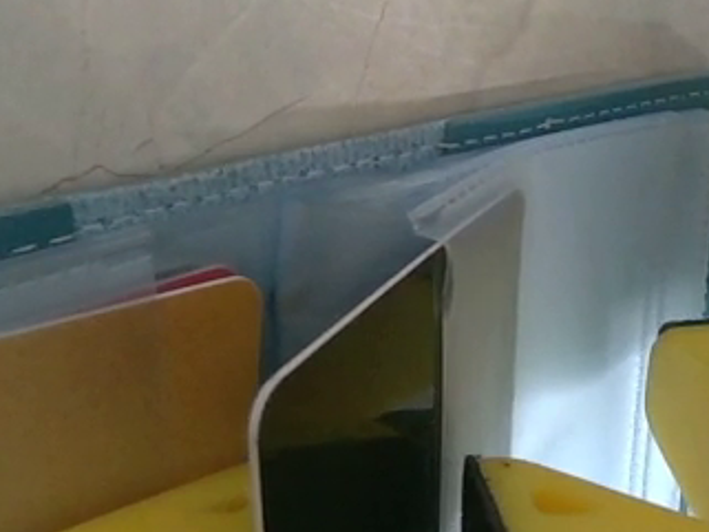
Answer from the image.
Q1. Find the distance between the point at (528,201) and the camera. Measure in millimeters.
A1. Estimated at 111 millimeters.

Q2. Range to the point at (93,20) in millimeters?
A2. It's 73 millimeters away.

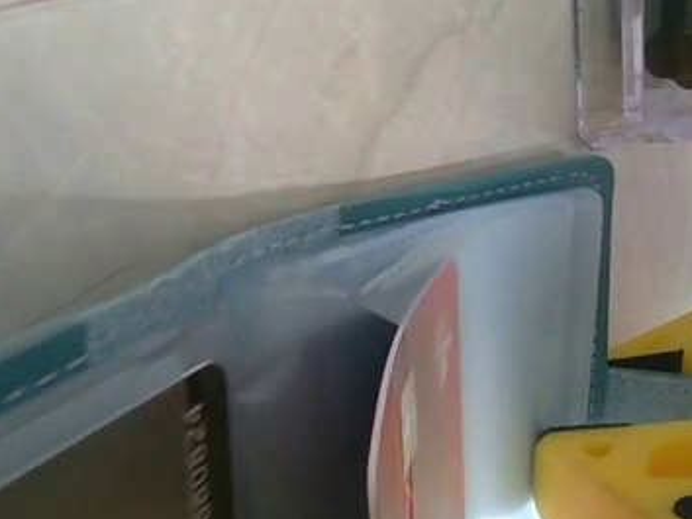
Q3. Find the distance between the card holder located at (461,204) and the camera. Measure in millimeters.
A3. Estimated at 111 millimeters.

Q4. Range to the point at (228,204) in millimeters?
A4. It's 89 millimeters away.

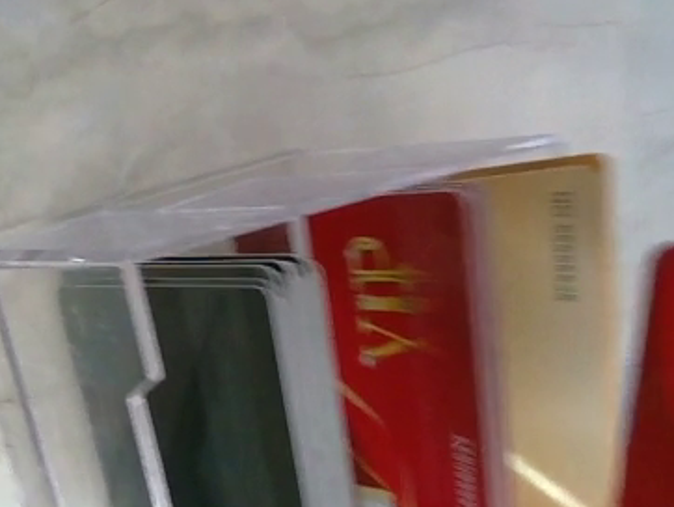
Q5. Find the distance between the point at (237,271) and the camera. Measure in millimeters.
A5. Estimated at 131 millimeters.

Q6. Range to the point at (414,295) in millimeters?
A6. It's 153 millimeters away.

